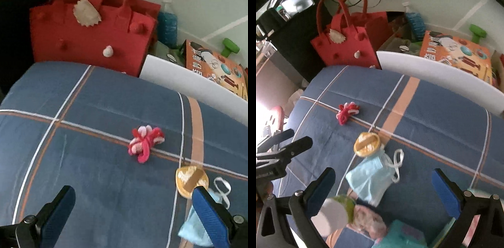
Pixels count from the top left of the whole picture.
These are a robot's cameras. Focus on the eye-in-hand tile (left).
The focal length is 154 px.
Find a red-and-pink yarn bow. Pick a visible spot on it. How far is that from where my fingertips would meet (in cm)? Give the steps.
Where the fingertips would meet: pixel (132, 185), depth ≈ 13.1 cm
Red-and-pink yarn bow: pixel (145, 142), depth ≈ 20.4 cm
Ahead = object depth − fingertip depth = 20.4 − 13.1 = 7.3 cm
Right of the fingertips ≈ 1.7 cm
Down from the fingertips ≈ -3.9 cm
Total distance = √(ahead² + right² + down²) = √(7.3² + 1.7² + (-3.9)²) = 8.4 cm
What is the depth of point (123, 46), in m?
0.286
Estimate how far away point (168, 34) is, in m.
0.423
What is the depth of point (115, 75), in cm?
28.9
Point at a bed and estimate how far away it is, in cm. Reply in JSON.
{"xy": [108, 198], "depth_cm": 18.3}
